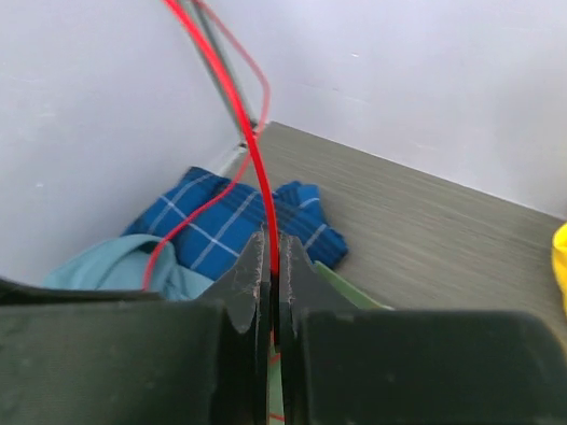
- What's the 3D distance the spot at pixel (520, 249) to the spot at pixel (122, 171)? Use a full sentence.
- In the real scene, the spot at pixel (520, 249) and the spot at pixel (122, 171) are separated by 52.1 centimeters, point to point.
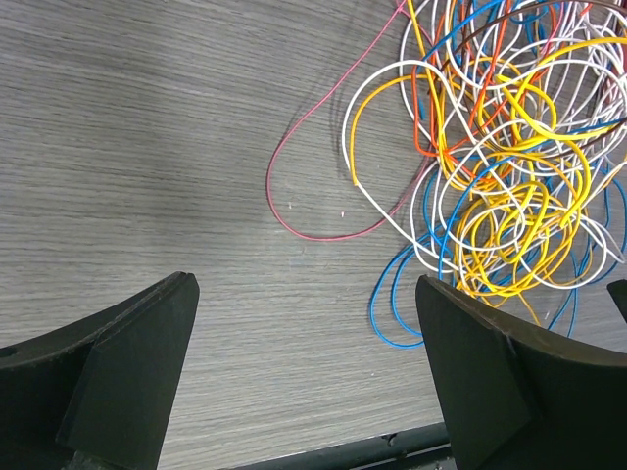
- What's the 3D distance the spot at pixel (546, 228) to the spot at pixel (49, 211)? Use a full sentence.
- In the real scene, the spot at pixel (546, 228) and the spot at pixel (49, 211) are separated by 29.8 centimeters, point to point.
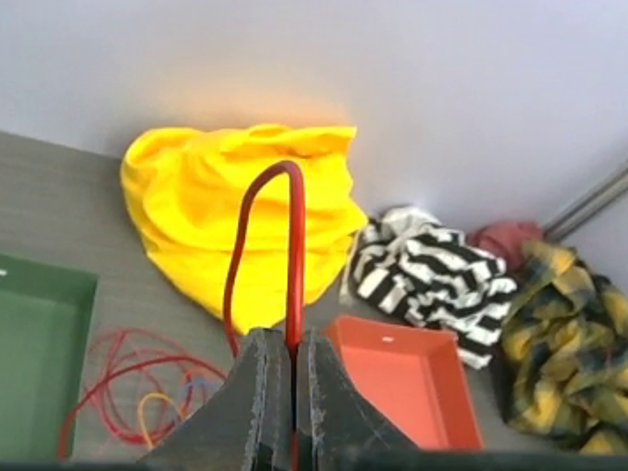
- What's the 3D distance the spot at pixel (478, 201) to the spot at pixel (283, 272)? Use a full sentence.
- In the real scene, the spot at pixel (478, 201) and the spot at pixel (283, 272) are separated by 37.1 centimeters, point to point.
